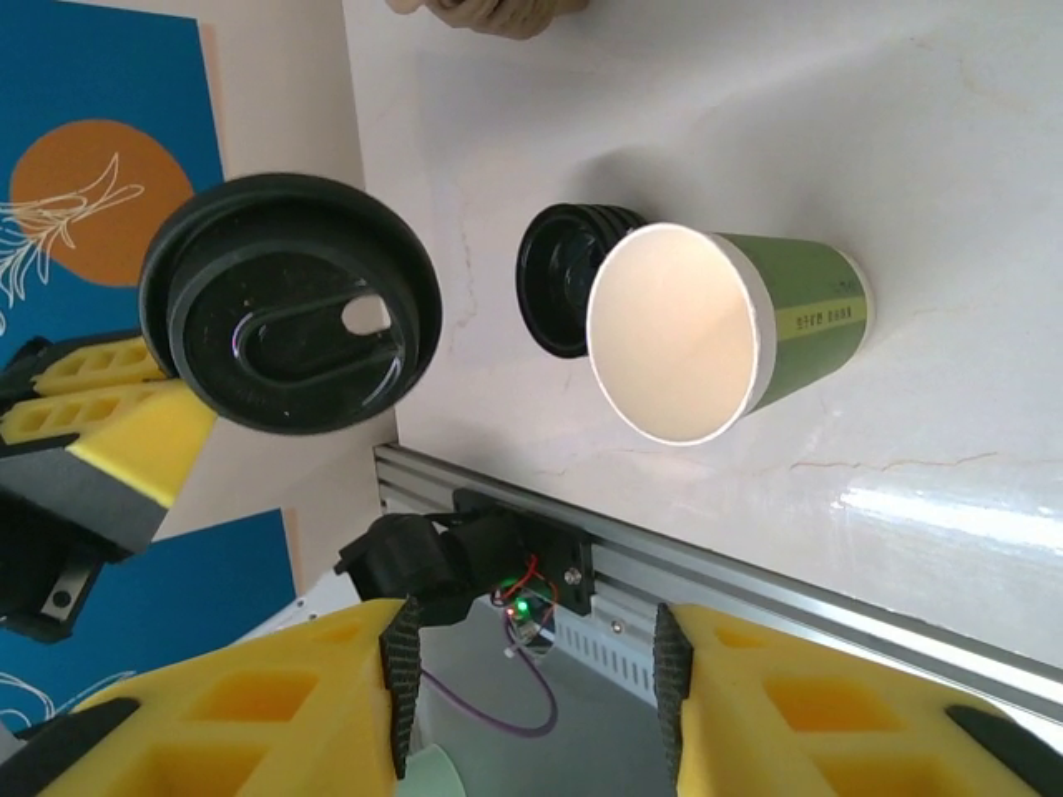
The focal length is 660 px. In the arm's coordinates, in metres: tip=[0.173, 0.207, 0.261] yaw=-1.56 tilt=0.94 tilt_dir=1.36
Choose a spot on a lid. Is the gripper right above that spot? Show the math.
Lid: at (291, 304)
Spot straight below the gripper: right of the picture
Offset right in the picture ≈ -0.126 m
Offset up in the picture ≈ 0.031 m
Picture right, in the arm's axes = (cos(yaw), sin(yaw)) = (cos(-1.56), sin(-1.56)) = (0.011, -1.000)
Picture up, in the arm's axes = (-sin(yaw), cos(yaw)) = (1.000, 0.011)
Move = offset right × picture right + offset up × picture up = -0.126 × (0.011, -1.000) + 0.031 × (1.000, 0.011) = (0.030, 0.126) m
Target = tip + move = (0.173, 0.207) + (0.030, 0.126) = (0.203, 0.333) m
Distance to move = √(0.030² + 0.126²) = 0.130 m
Lined up (within 0.02 m)? 0.130 ≥ 0.02, so no
